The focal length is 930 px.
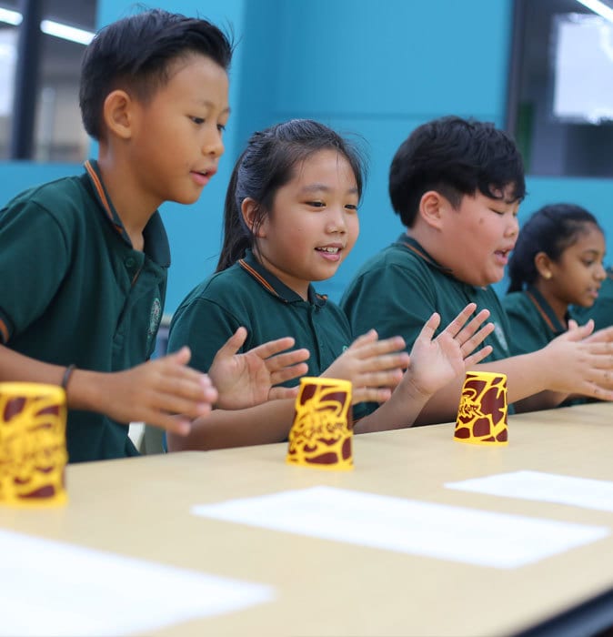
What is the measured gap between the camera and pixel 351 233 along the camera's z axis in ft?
6.31

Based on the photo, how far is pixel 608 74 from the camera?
13.3ft

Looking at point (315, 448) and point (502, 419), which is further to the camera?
point (502, 419)

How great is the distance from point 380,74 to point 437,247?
7.84 feet

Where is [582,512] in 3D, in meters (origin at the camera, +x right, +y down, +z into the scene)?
(0.29, 0.21, 0.99)

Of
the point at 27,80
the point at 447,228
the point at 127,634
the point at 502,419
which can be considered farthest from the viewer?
the point at 27,80

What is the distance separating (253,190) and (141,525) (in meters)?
1.24

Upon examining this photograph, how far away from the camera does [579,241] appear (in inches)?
114

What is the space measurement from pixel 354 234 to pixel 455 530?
3.73 feet

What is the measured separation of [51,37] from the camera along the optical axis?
5727 millimetres

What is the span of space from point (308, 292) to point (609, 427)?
675mm

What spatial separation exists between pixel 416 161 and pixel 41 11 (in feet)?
12.3

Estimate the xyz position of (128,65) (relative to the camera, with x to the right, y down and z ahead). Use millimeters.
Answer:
(-286, -407, 1496)

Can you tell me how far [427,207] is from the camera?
231 centimetres

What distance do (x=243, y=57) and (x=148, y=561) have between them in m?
3.99

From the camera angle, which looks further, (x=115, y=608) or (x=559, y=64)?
(x=559, y=64)

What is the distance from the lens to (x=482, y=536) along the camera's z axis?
85cm

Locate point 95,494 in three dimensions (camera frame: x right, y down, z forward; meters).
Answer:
(-0.20, 0.17, 0.88)

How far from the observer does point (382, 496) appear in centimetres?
99

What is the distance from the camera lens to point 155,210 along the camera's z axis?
159 cm

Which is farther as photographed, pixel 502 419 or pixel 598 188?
pixel 598 188

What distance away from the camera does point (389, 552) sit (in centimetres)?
76

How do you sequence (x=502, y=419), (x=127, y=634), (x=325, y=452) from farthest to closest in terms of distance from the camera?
(x=502, y=419) > (x=325, y=452) > (x=127, y=634)
